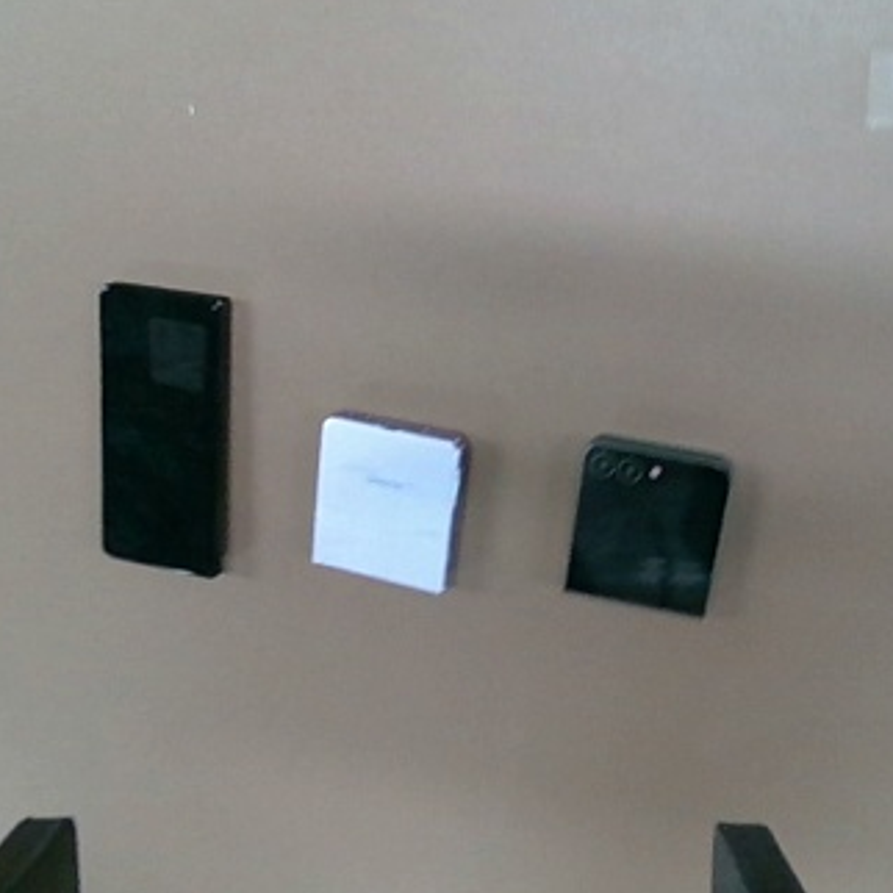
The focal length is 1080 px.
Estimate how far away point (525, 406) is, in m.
0.539
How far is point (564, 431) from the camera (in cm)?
53.7
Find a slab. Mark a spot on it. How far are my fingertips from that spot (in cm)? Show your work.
Where the fingertips would meet: at (398, 848), depth ≈ 16.4 cm
Slab: at (162, 425), depth ≈ 58.4 cm
Forward = object depth − fingertip depth = 58.4 − 16.4 = 42.0 cm
Right of the fingertips ≈ -15.5 cm
Down from the fingertips ≈ -7.1 cm
Distance = √(forward² + right² + down²) = √(42.0² + (-15.5)² + (-7.1)²) = 45.3 cm
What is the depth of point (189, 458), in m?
0.586
